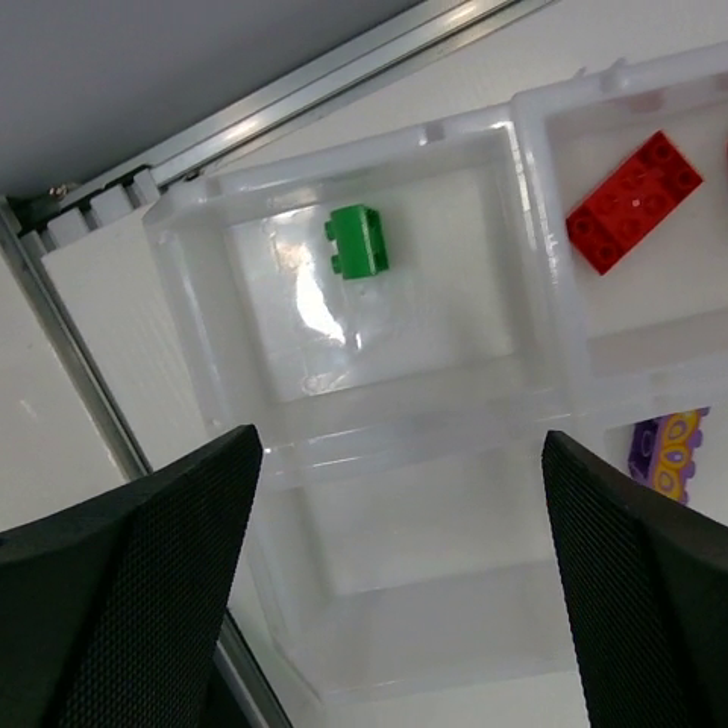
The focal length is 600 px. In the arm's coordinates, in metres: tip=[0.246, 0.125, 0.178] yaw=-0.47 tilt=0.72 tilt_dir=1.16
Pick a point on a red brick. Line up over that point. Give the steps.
Red brick: at (634, 202)
Spot straight below the gripper: (430, 348)
Error right in the image ≈ 0.094 m
Error up in the image ≈ 0.073 m
Image right, in the arm's axes = (cos(yaw), sin(yaw)) = (cos(-0.47), sin(-0.47)) = (0.892, -0.453)
Image up, in the arm's axes = (-sin(yaw), cos(yaw)) = (0.453, 0.892)
Move = error right * image right + error up * image up = 0.094 * (0.892, -0.453) + 0.073 * (0.453, 0.892) = (0.117, 0.023) m
New position = tip + move = (0.246, 0.125) + (0.117, 0.023) = (0.363, 0.148) m
Length of the move = sqrt(0.117^2 + 0.023^2) = 0.119 m
Lined up to begin with (within 0.02 m)? 0.119 >= 0.02, so no
